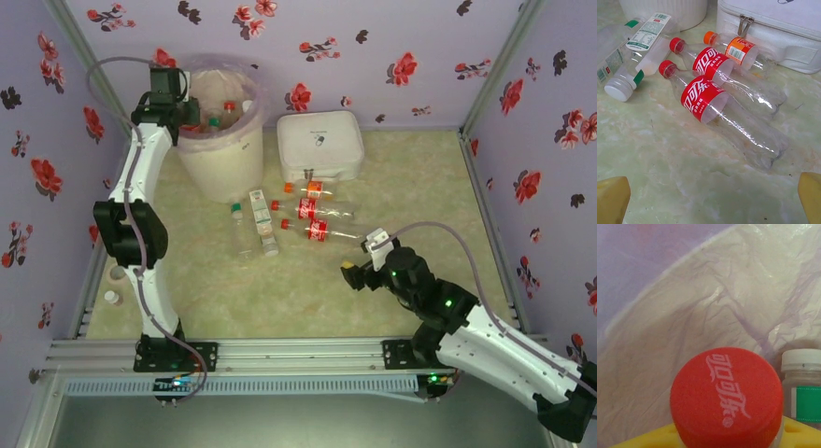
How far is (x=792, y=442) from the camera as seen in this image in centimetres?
6.7

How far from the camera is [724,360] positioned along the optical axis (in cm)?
6.8

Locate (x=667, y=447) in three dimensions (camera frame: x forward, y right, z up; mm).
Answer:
(73, -13, -36)

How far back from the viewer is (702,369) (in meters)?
0.066

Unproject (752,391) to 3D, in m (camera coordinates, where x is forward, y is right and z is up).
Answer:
(0.058, 0.011, -0.014)

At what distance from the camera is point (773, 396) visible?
58mm

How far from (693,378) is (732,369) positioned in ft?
0.037

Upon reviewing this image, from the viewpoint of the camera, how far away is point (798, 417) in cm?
16.5

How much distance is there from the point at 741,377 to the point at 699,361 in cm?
1.4

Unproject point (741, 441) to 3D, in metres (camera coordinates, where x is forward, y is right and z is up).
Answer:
(0.051, 0.007, -0.024)

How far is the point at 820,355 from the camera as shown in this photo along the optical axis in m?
0.180

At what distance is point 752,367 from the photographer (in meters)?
0.066

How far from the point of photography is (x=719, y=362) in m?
0.067

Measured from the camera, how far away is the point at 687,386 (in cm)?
6.2

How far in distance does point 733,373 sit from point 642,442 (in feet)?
0.125

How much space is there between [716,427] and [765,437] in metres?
0.013

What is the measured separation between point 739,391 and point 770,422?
11 mm
